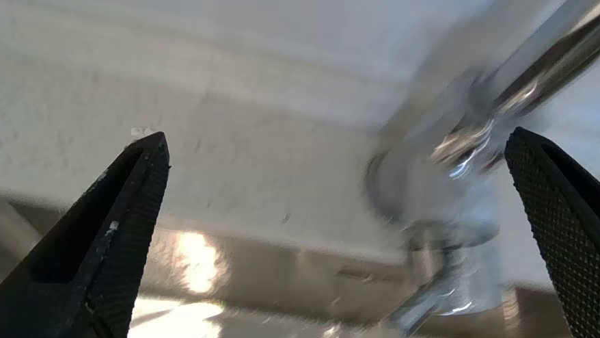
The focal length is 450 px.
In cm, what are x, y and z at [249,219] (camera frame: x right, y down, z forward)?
(-3.4, 3.4, 29.8)

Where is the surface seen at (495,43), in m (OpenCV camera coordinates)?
(0.115, -0.074, 0.260)

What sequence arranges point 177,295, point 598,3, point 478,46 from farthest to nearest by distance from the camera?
1. point 177,295
2. point 478,46
3. point 598,3

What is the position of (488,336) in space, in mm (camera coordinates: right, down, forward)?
(214, 191, 504)

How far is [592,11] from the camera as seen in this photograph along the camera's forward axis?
141 millimetres

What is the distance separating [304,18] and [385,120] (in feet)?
0.35

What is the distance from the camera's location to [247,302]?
461 millimetres

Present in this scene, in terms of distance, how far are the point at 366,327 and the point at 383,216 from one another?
0.24 metres

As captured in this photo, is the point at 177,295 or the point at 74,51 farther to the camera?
the point at 177,295

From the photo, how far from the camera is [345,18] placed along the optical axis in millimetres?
257

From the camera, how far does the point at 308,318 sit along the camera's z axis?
0.49 metres

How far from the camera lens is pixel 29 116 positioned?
28.7 centimetres

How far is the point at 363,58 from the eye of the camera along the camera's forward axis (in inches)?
11.20

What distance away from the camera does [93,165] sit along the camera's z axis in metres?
0.29

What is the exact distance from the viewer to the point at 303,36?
273 millimetres

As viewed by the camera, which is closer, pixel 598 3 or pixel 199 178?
pixel 598 3

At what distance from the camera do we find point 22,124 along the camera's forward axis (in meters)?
0.28

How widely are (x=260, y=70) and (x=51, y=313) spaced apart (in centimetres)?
25.0

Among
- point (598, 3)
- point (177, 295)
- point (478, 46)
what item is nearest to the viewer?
point (598, 3)

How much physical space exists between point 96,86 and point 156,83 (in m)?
0.04

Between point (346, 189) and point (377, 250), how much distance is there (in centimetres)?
4.8
